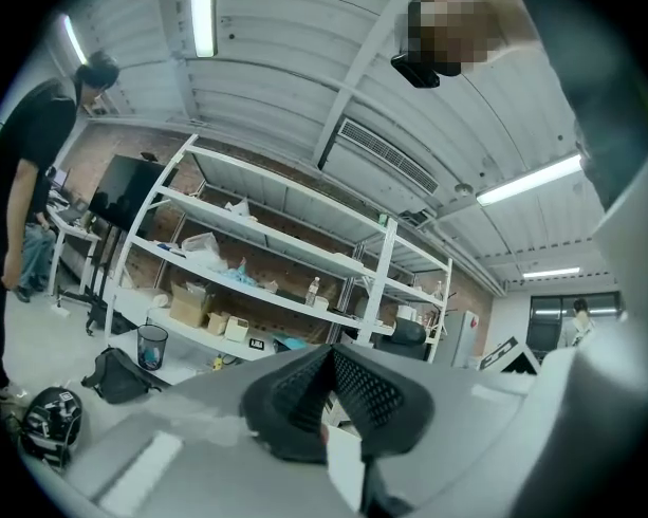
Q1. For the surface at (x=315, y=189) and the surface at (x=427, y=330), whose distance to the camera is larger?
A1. surface at (x=315, y=189)

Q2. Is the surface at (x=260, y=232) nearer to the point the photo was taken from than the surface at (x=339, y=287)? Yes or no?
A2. yes

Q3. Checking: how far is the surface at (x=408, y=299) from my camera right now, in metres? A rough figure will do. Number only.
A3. 1.9

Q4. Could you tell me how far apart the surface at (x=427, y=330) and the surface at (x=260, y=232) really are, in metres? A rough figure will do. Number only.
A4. 1.8

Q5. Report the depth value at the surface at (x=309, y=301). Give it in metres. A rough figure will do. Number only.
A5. 1.1

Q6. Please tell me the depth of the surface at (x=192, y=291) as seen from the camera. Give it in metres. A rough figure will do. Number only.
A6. 0.9

